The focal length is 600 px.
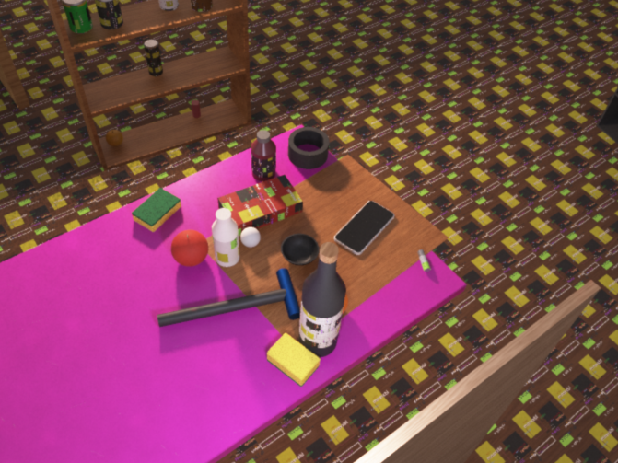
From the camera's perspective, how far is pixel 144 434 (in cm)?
106.6

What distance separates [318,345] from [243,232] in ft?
1.029

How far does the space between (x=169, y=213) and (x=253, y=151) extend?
236 mm

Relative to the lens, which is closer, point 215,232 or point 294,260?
point 215,232

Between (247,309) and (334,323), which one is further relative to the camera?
(247,309)

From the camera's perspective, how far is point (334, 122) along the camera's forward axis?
2.613m

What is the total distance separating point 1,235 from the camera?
2.162 meters

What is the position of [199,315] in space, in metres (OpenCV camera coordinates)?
(-0.215, 0.165, 1.193)

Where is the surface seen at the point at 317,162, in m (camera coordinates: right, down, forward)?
(0.020, -0.168, 1.467)

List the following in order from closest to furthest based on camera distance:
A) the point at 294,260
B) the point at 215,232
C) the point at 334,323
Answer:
the point at 334,323 → the point at 215,232 → the point at 294,260

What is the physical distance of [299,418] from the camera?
1.806m

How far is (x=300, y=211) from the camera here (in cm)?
138.8

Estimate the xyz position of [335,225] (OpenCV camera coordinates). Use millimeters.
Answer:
(61, -15, 1375)

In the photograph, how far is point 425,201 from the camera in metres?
2.360

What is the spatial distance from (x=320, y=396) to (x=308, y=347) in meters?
0.755

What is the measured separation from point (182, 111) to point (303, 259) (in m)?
1.522

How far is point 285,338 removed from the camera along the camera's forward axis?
1157 mm

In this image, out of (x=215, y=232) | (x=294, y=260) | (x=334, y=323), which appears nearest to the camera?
(x=334, y=323)

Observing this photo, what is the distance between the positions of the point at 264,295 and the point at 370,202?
1.179ft

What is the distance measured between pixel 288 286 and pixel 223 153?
1342mm

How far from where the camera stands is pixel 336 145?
2.526 metres

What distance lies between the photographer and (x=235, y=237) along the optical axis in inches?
48.42
